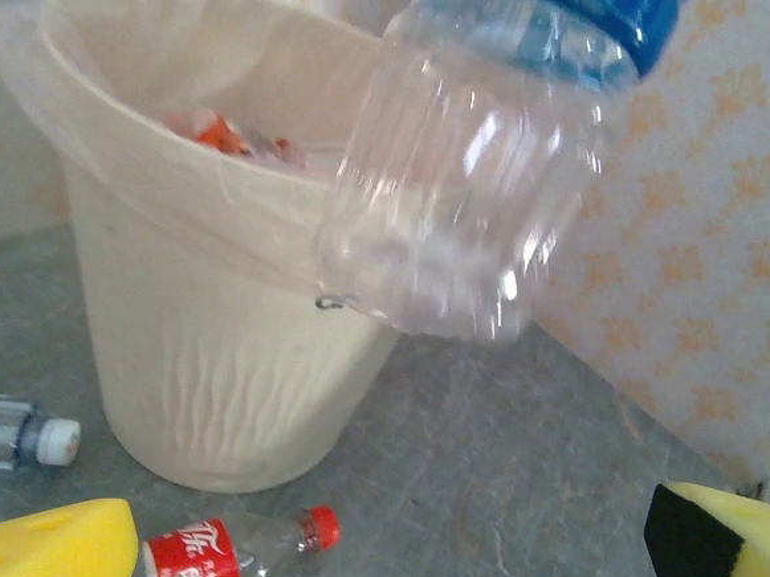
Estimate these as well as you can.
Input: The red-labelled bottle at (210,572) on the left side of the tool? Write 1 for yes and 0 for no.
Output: 1
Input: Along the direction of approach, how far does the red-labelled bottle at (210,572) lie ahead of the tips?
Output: 14.7 cm forward.
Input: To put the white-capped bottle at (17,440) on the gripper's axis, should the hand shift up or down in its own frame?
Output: For pointing at the white-capped bottle at (17,440), the required vertical shift in gripper coordinates is down.
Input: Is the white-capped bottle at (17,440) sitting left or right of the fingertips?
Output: Looks like left.
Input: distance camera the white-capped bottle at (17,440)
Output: Roughly 35.0 cm.
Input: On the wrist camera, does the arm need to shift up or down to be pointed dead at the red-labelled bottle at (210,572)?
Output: Go down to aim at the red-labelled bottle at (210,572).
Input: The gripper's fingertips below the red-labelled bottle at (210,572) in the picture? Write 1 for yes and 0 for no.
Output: 0.
